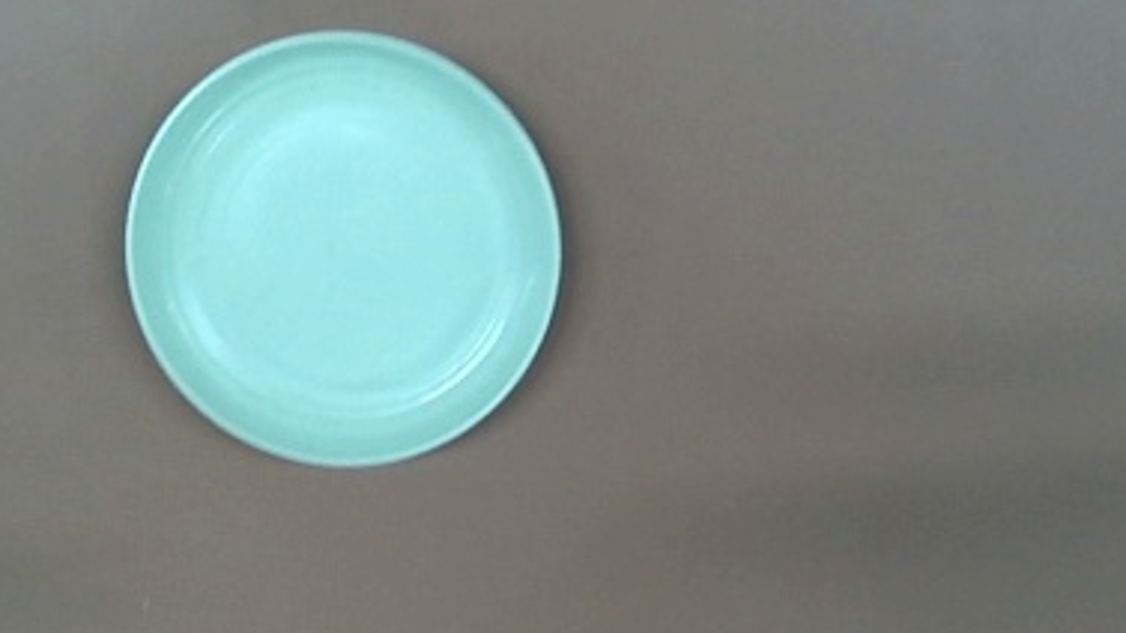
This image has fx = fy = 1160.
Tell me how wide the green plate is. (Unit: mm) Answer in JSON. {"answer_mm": 200}
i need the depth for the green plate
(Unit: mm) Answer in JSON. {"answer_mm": 546}
